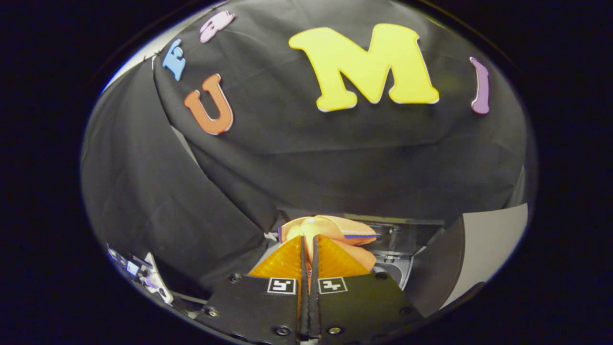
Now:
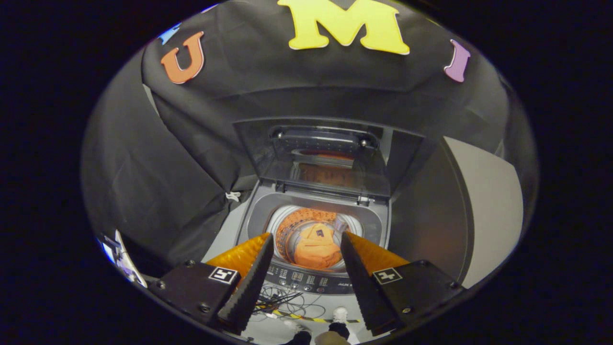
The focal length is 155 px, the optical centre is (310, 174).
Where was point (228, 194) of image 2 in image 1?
[266, 234]
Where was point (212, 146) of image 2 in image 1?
[252, 194]
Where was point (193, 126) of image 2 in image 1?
[231, 175]
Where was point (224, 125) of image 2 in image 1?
[263, 178]
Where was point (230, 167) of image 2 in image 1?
[269, 213]
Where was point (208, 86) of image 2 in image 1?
[243, 141]
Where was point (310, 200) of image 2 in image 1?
hidden
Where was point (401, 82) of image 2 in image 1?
[430, 133]
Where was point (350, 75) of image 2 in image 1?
[382, 134]
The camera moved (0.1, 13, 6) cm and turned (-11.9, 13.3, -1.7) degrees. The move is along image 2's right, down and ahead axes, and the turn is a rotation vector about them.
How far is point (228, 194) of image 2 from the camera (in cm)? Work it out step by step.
In image 1: (266, 234)
Lens distortion: too large to triangulate
Estimated depth: about 101.7 cm
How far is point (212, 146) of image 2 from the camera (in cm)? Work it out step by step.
In image 1: (252, 194)
Lens distortion: too large to triangulate
Estimated depth: about 73.5 cm
